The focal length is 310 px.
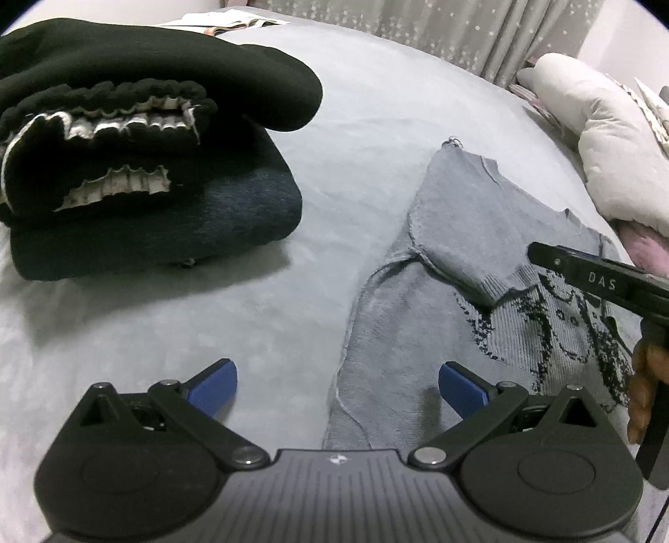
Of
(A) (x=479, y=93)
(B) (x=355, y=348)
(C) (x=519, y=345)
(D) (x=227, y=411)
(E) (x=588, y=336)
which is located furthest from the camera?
(A) (x=479, y=93)

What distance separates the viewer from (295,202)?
0.172 m

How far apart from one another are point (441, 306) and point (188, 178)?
6.78 inches

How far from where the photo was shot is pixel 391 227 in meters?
0.240

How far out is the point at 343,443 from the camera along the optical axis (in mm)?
141

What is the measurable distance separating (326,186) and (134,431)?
235 mm

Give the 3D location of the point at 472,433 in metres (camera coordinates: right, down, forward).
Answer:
(0.033, 0.036, 0.066)

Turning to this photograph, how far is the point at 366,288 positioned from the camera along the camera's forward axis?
194mm

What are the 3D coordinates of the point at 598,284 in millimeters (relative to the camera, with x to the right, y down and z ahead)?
(167, -3, 148)

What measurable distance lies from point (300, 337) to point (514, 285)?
186mm

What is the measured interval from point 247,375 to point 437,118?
0.488 metres

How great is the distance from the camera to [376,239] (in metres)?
0.230

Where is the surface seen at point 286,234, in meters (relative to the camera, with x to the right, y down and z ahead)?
(-0.031, -0.033, 0.183)

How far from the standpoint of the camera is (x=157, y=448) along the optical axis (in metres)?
0.054

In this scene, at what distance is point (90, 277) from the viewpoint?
0.514 ft

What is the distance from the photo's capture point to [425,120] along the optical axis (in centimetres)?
41.8

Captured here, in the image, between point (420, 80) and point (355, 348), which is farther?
point (420, 80)

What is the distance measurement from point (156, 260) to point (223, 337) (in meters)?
0.056

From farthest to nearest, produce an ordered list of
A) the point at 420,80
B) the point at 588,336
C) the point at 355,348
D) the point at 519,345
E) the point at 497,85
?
the point at 497,85 > the point at 420,80 > the point at 588,336 > the point at 519,345 > the point at 355,348

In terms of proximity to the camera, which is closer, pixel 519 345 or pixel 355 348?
pixel 355 348

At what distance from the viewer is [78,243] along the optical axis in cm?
11.3

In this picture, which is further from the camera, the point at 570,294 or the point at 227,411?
the point at 570,294

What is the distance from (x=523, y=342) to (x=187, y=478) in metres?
0.229
